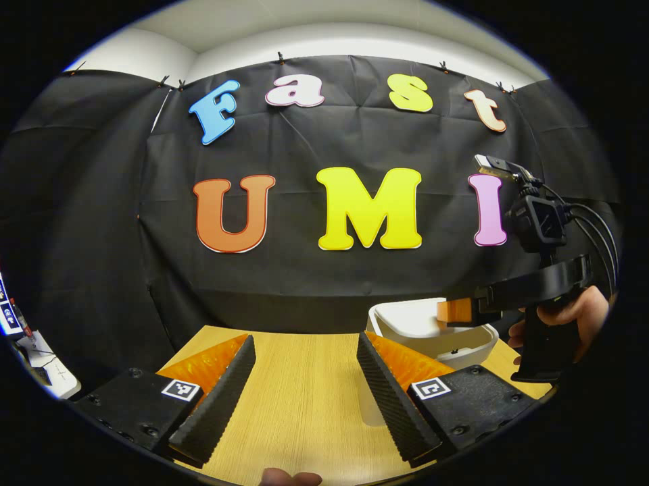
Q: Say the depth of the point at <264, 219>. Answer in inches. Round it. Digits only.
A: 26
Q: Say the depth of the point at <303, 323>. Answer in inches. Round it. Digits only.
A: 28
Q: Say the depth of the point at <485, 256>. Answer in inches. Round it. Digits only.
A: 26
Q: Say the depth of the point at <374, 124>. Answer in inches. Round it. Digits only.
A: 25
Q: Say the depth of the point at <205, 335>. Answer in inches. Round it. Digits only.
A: 24
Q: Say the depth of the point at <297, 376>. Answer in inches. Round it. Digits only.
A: 18
